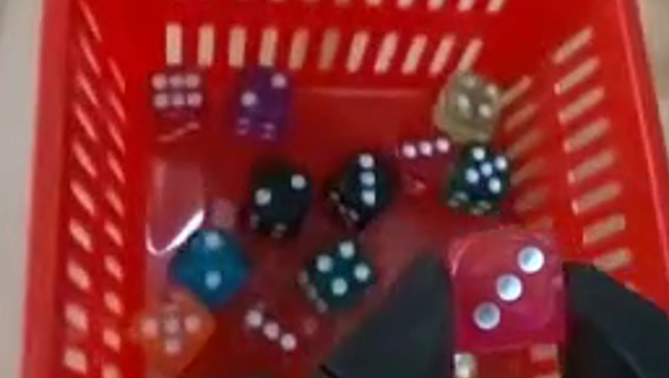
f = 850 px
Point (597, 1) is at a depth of 17.5 cm.
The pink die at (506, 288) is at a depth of 9.9 cm.
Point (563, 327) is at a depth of 9.3 cm.
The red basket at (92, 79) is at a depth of 16.1 cm.
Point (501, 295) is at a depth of 9.8 cm.
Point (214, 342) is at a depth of 18.2 cm.
